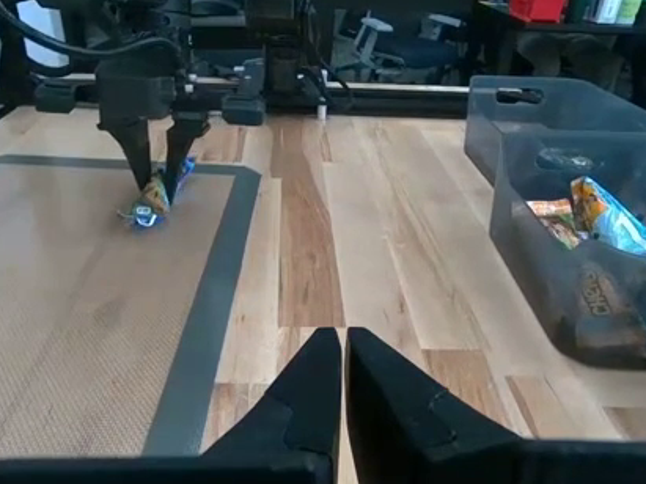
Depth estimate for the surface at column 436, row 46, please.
approximately 3454 mm
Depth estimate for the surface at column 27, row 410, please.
approximately 251 mm
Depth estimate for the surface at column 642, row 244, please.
approximately 342 mm
